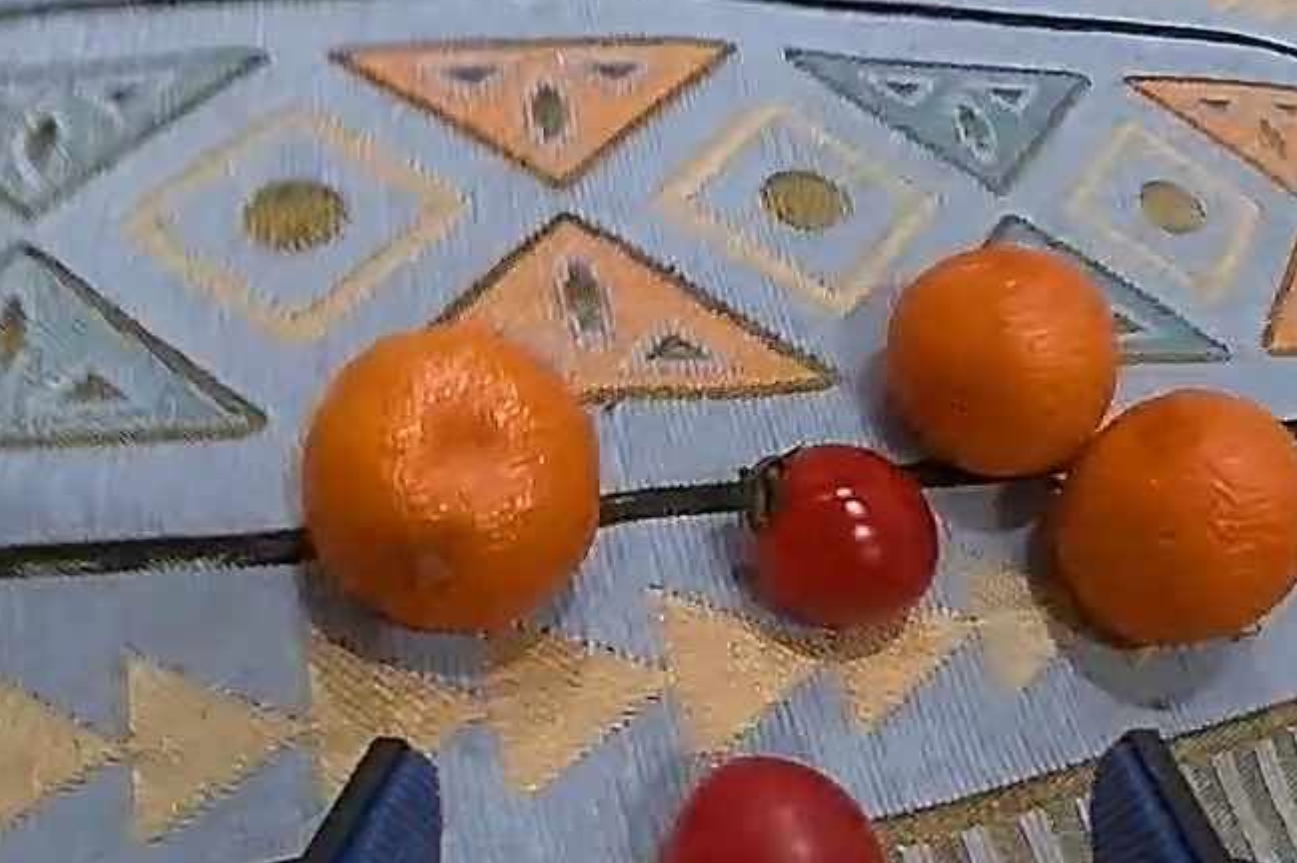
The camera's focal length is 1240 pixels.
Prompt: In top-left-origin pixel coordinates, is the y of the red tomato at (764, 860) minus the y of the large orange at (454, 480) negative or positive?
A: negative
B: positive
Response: B

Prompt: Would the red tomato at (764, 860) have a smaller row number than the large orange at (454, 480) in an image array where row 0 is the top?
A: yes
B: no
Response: B

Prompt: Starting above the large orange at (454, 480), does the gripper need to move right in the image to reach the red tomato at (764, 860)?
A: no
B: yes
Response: B

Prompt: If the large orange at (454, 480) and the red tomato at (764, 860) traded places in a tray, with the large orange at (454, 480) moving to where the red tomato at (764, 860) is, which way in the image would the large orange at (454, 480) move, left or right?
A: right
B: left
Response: A

